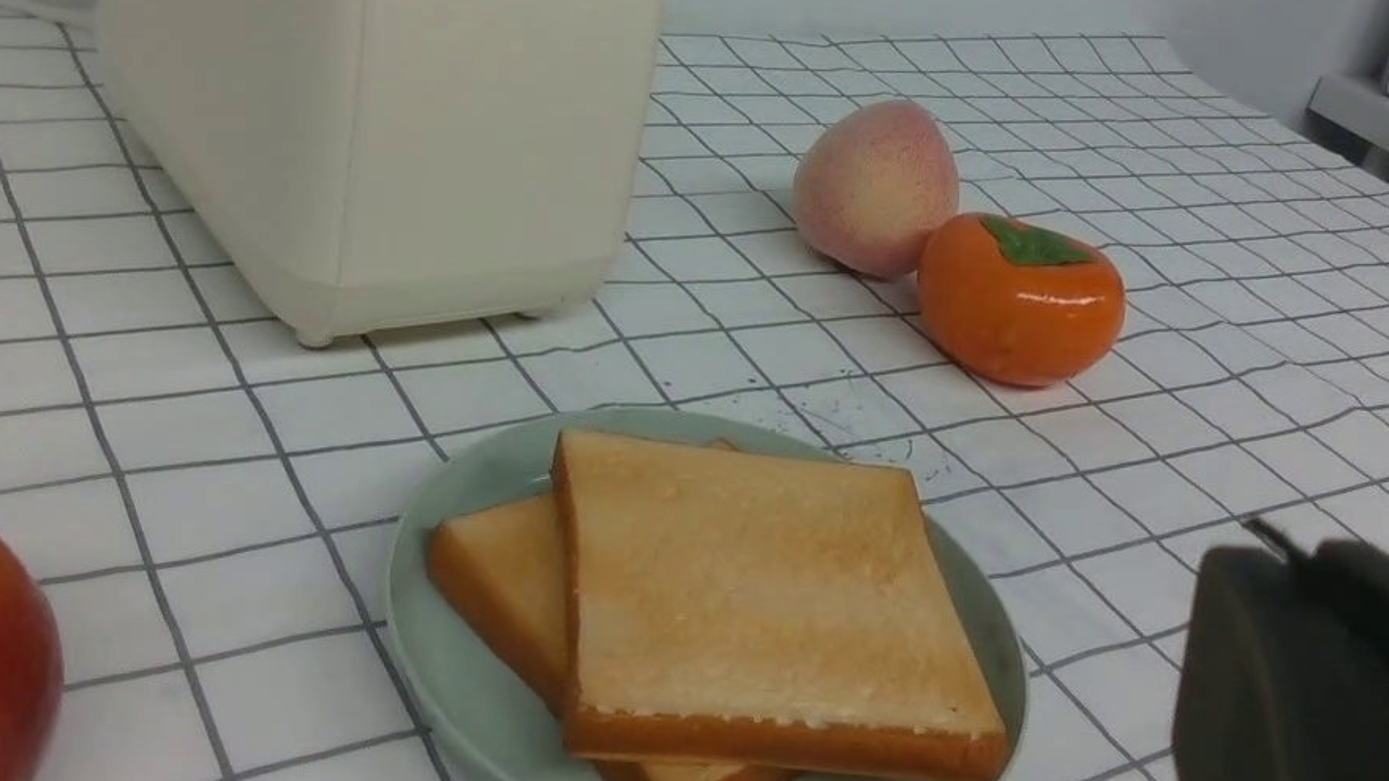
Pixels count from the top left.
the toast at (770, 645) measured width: 4.4 in
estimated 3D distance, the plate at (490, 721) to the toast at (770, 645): 2.9 in
